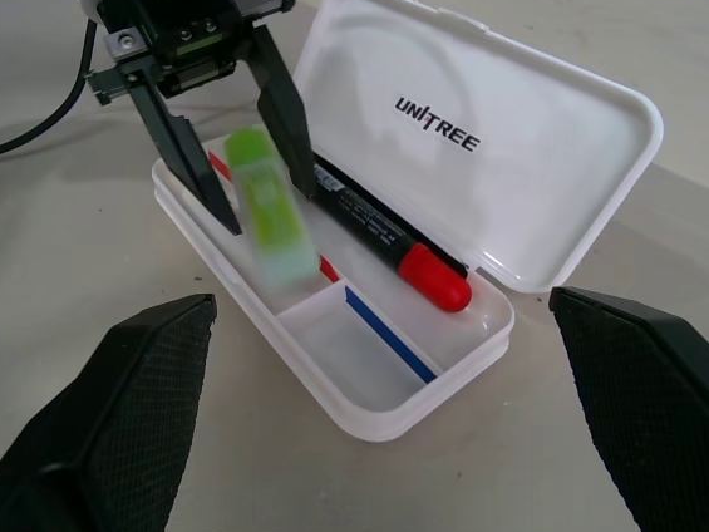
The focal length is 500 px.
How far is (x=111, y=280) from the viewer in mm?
227

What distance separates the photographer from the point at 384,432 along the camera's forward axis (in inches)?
6.57

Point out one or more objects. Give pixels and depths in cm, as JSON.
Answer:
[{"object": "pencil case", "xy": [565, 142], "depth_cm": 19.2}]

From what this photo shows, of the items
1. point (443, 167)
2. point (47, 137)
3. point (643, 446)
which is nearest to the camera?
point (643, 446)

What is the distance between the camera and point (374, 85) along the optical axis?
25.3 centimetres

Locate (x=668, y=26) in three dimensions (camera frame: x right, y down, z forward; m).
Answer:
(0.286, -0.218, 0.447)

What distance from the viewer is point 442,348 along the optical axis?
202mm

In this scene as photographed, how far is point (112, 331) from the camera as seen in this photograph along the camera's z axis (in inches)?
2.89

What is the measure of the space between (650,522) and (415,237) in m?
0.161

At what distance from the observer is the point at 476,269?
21.4cm

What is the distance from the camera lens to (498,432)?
17.9 centimetres

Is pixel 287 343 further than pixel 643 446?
Yes

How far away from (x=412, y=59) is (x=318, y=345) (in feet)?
0.475

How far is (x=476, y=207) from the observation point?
216mm

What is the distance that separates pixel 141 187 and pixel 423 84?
0.164m

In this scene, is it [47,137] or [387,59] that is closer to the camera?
[387,59]

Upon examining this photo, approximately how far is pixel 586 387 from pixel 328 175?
18.4 centimetres

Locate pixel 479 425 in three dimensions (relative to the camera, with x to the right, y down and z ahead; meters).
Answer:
(0.046, 0.059, 0.180)
